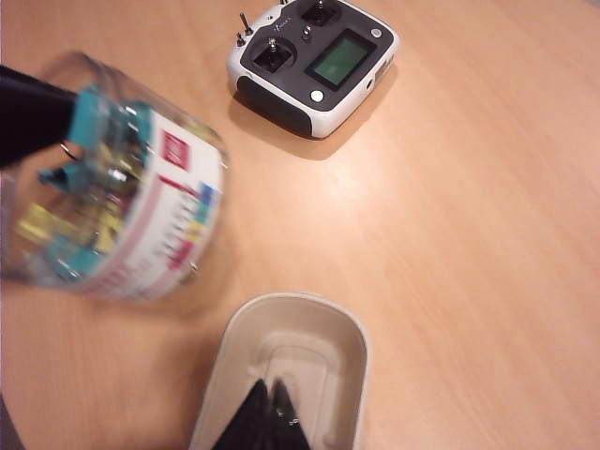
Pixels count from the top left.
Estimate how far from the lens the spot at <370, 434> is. 337 millimeters.
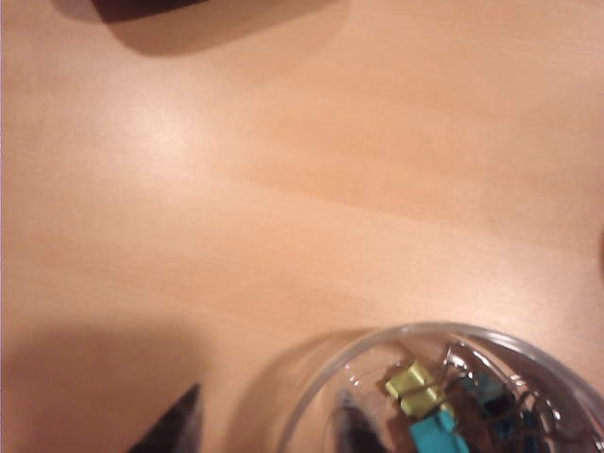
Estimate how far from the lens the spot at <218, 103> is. 203 millimeters.
